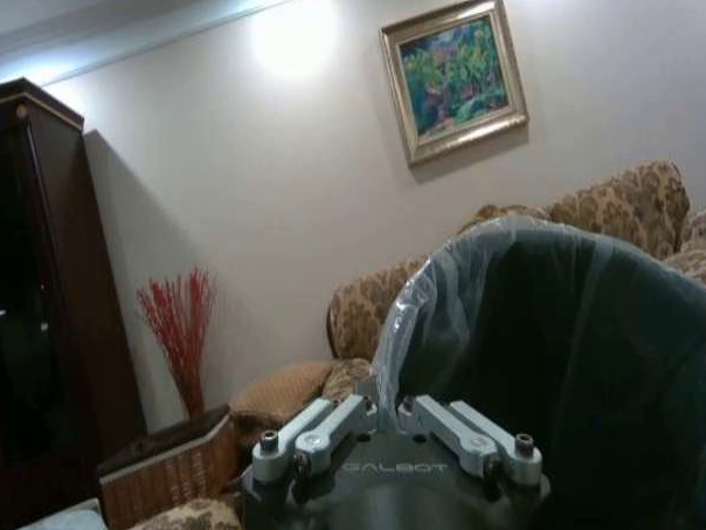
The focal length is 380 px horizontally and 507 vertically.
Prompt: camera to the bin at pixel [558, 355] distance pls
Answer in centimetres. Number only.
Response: 30.4

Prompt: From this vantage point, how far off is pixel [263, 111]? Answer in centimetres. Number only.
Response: 230.5

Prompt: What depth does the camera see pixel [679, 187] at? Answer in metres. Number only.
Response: 2.022

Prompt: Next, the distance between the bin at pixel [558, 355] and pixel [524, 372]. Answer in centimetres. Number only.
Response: 2.9

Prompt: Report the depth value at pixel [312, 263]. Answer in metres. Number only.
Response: 2.272

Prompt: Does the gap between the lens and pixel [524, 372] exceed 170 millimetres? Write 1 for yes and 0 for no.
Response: 1

